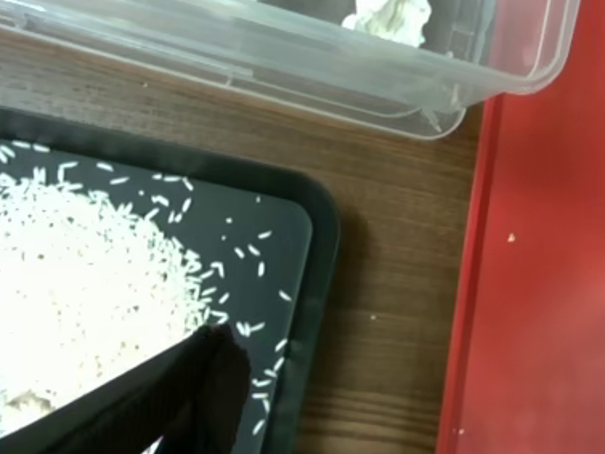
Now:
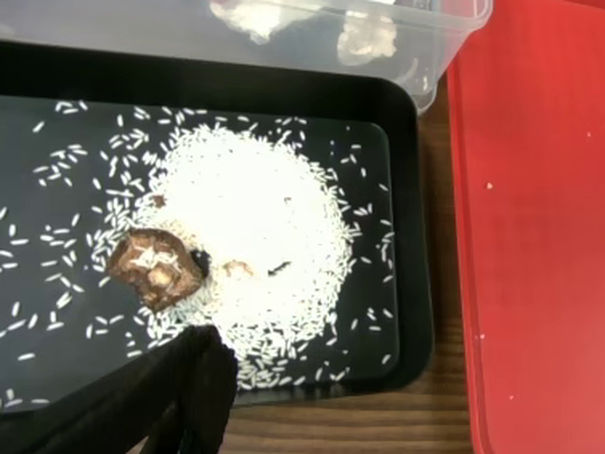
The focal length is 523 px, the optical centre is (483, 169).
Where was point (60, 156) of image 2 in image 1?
out of view
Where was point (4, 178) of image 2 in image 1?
out of view
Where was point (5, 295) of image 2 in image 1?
out of view
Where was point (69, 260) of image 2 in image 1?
out of view
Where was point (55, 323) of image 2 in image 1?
out of view
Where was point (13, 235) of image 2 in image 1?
out of view
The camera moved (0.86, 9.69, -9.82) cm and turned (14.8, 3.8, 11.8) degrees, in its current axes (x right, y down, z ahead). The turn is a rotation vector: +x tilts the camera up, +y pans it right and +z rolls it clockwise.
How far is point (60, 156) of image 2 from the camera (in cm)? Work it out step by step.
Match in image 1: out of view, so can't triangulate
Depth ~ 28.0 cm
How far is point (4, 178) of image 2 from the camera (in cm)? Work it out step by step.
Match in image 1: out of view, so can't triangulate
Depth ~ 26.7 cm
